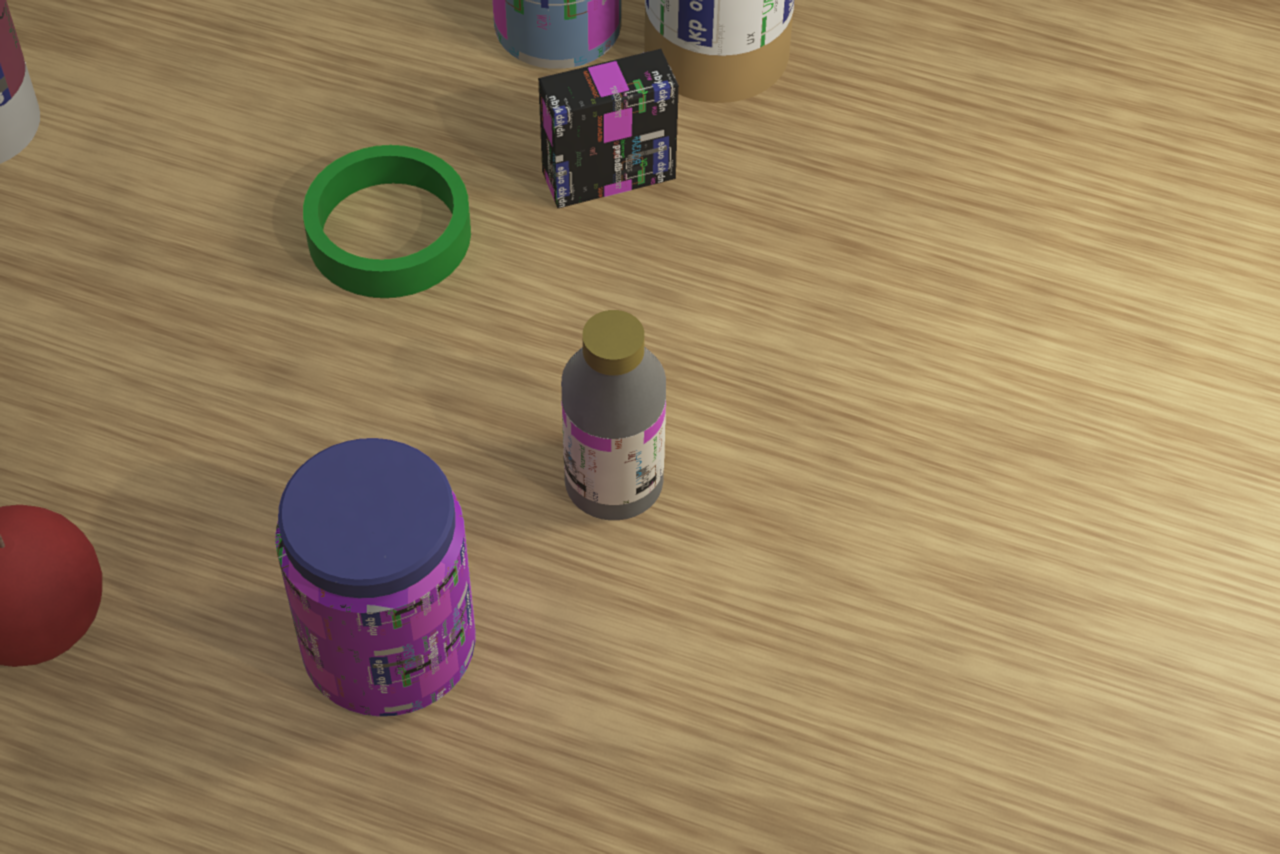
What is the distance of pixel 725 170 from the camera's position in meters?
1.297

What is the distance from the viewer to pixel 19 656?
3.508 ft

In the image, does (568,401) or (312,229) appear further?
(312,229)

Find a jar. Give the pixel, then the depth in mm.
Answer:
(377,576), 991 mm

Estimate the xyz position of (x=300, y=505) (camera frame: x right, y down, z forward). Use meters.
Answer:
(-0.154, 0.036, 1.012)

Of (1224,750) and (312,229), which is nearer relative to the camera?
(1224,750)

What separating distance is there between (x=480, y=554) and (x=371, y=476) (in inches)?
5.41

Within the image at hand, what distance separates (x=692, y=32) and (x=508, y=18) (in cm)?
11.3

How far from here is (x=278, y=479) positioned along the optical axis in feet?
3.843

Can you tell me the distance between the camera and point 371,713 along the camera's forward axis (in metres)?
1.084

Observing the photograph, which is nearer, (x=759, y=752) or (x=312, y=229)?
(x=759, y=752)

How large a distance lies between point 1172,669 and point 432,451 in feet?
1.301

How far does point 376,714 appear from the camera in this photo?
1084mm

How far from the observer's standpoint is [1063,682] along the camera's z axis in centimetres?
110.6

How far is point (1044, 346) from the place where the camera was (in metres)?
1.225

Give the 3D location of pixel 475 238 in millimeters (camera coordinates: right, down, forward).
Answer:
(-93, -107, 1266)

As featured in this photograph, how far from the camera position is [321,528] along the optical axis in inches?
39.58

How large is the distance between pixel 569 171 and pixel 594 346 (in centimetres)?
21.8
